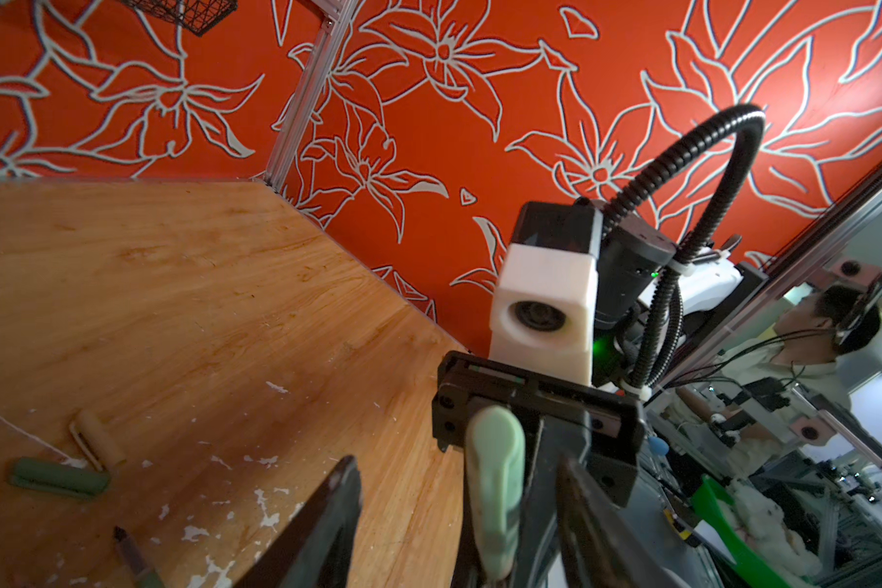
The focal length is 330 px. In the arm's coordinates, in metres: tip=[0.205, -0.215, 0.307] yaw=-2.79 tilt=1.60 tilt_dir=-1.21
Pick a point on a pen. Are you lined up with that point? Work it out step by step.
Pen: at (145, 568)
Going straight down, the gripper lands at: (450, 471)
Gap right in the image ≈ -0.087 m
Gap up in the image ≈ 0.074 m (as if seen from straight overhead; perspective puts the point's pixel below the landing spot)
Image right, in the arm's axes = (cos(yaw), sin(yaw)) = (cos(-2.79), sin(-2.79)) = (-0.939, -0.344)
Image up, in the arm's axes = (-sin(yaw), cos(yaw)) = (0.344, -0.939)
Move = gap right * image right + gap up * image up = -0.087 * (-0.939, -0.344) + 0.074 * (0.344, -0.939) = (0.107, -0.040) m
Target = tip + move = (0.205, -0.215) + (0.107, -0.040) = (0.312, -0.255) m
Distance to move = sqrt(0.107^2 + (-0.040)^2) = 0.114 m
Lined up (within 0.02 m)? 0.114 >= 0.02, so no
